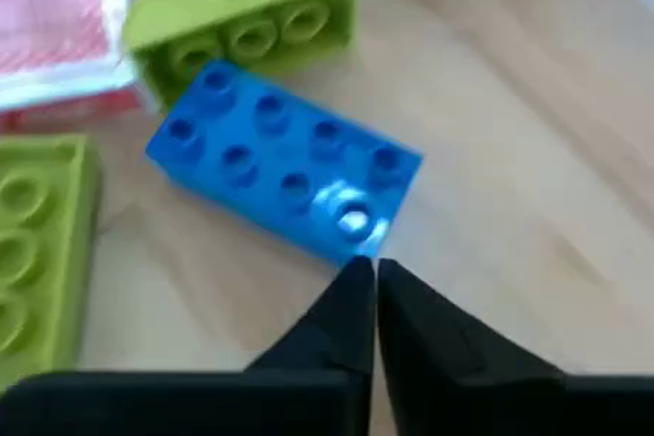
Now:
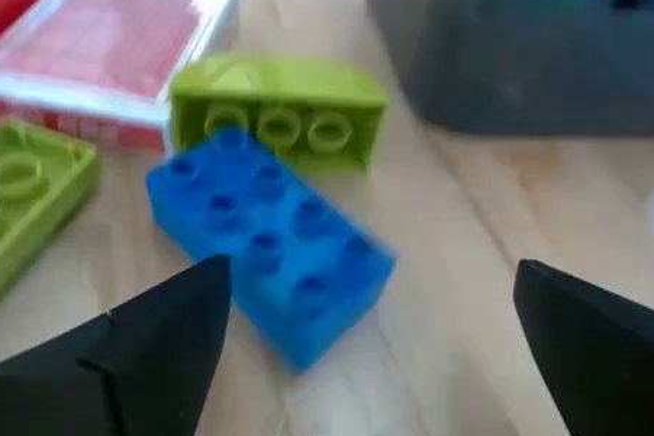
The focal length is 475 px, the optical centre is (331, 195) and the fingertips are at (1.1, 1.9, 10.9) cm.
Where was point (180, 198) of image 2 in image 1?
[195, 165]
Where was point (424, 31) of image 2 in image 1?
out of view
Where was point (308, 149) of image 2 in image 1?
[285, 47]
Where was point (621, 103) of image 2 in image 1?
out of view
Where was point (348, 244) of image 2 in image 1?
[376, 155]
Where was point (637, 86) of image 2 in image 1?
out of view
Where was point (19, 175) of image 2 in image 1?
[23, 192]
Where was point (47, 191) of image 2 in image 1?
[63, 199]
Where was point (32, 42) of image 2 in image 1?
out of view
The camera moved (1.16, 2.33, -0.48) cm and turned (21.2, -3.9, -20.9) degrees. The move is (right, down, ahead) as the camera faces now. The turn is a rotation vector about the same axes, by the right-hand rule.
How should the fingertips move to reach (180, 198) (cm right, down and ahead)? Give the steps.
Same point in image 1: (195, 165)
Lens distortion: small
With the camera's turn undone = (195, 165) rotated by (-21.2, 3.9, 20.9) degrees = (213, 298)
Parallax in y = 298 - 198 = 100 px
Pixels from centre = 298 - 195 = 103 px
Depth = (focal length * move down - pixels from centre * move ahead) / parallax = (475 * 2.33 - 103 * (-0.48)) / 100 = (1106.75 - (-49.44)) / 100 = 1156.19 / 100 = 11.6 cm
Right of the camera = (x - centre x) * depth / focal length = (180 - 331) * 11.6 / 475 = -3.7 cm
Down from the camera = (y - centre y) * depth / focal length = (198 - 195) * 11.6 / 475 = 0.1 cm
Offset = (right, down, depth) - fingertips = (-3.7, 0.1, 11.6) - (1.1, 1.9, 10.9) = (-4.8, -1.8, 0.7) cm
Between the fingers? maybe
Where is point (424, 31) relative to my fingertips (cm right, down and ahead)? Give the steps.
Same point in image 1: out of view, so can't triangulate
Estimated depth ~ 16.5 cm
Right of the camera = (x - centre x) * depth / focal length = (424 - 331) * 16.5 / 475 = 3.2 cm
Down from the camera = (y - centre y) * depth / focal length = (31 - 195) * 16.5 / 475 = -5.7 cm
Offset = (right, down, depth) - fingertips = (3.2, -5.7, 16.5) - (1.1, 1.9, 10.9) = (2.1, -7.6, 5.6) cm
Between the fingers? no
